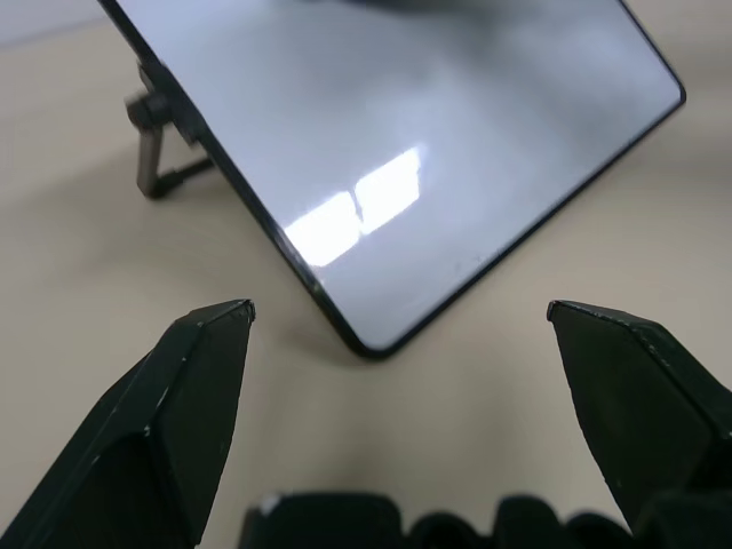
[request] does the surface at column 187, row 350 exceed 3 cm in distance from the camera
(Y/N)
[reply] Y
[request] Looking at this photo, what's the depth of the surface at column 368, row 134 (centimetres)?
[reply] 18.8
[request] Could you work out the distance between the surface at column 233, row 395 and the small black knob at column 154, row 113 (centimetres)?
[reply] 12.0
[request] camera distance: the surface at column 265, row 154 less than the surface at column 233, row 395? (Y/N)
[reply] N
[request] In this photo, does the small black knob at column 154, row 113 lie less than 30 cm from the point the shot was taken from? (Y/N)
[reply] Y
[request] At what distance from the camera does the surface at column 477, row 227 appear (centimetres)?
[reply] 19.6
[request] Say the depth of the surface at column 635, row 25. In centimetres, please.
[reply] 27.7
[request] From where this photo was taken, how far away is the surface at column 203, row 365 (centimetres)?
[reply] 7.2
